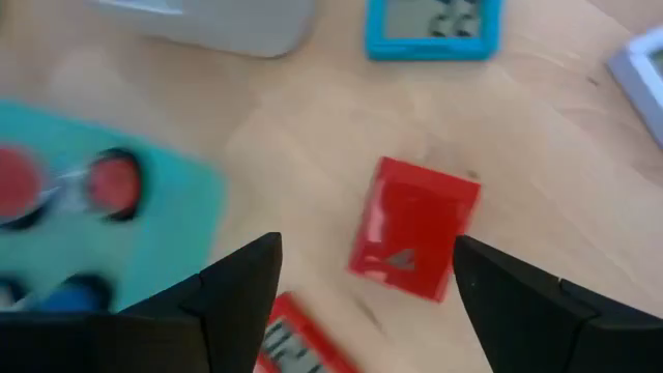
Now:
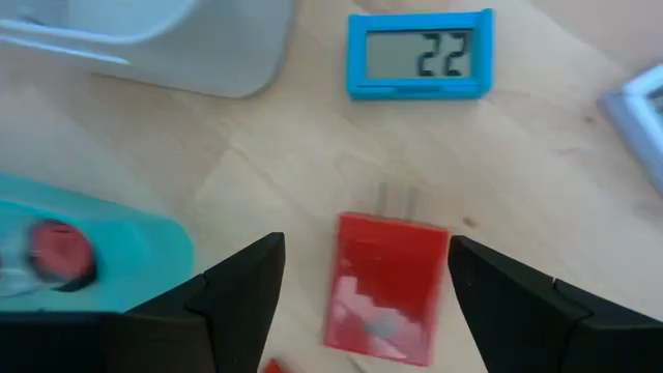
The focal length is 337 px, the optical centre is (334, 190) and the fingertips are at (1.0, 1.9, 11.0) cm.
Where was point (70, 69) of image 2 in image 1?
[124, 32]
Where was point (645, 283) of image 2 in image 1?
[643, 238]
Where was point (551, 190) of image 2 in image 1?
[554, 148]
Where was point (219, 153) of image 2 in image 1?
[249, 108]
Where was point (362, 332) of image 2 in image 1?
[385, 263]
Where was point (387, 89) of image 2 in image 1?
[403, 48]
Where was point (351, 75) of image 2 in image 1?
[369, 34]
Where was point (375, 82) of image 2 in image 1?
[391, 41]
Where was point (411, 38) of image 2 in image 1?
[426, 2]
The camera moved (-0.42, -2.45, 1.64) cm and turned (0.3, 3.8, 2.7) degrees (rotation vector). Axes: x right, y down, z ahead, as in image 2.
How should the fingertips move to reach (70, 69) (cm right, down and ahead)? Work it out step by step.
Match in image 1: (124, 32)
Lens distortion: small
With the camera's turn undone = (124, 32) rotated by (-0.3, -3.8, -2.7) degrees = (85, 38)
Parallax in y = 38 − 69 = -31 px
Pixels from centre = 38 − 190 = -152 px
Depth = (focal length × move down − pixels from centre × move ahead) ÷ parallax = (337 × (-2.45) − (-152) × 1.64) ÷ (-31) = (-825.65 − (-249.28)) ÷ (-31) = -576.37 ÷ (-31) = 18.6 cm
Right of the camera ≈ -14.8 cm
Down from the camera ≈ -6.7 cm
Offset = (right, down, depth) − fingertips = (-14.8, -6.7, 18.6) − (1.0, 1.9, 11.0) = (-15.8, -8.6, 7.6) cm
Between the fingers? no
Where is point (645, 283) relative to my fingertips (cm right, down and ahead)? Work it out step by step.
Match in image 1: (643, 238)
Lens distortion: small
With the camera's turn undone = (643, 238) rotated by (-0.3, -3.8, -2.7) degrees = (606, 224)
Parallax in y = 224 − 283 = -59 px
Pixels from centre = 224 − 190 = 34 px
Depth = (focal length × move down − pixels from centre × move ahead) ÷ parallax = (337 × (-2.45) − 34 × 1.64) ÷ (-59) = (-825.65 − 55.76) ÷ (-59) = -881.41 ÷ (-59) = 14.9 cm
Right of the camera ≈ 14.0 cm
Down from the camera ≈ 4.2 cm
Offset = (right, down, depth) − fingertips = (14.0, 4.2, 14.9) − (1.0, 1.9, 11.0) = (13.0, 2.3, 3.9) cm
Between the fingers? no
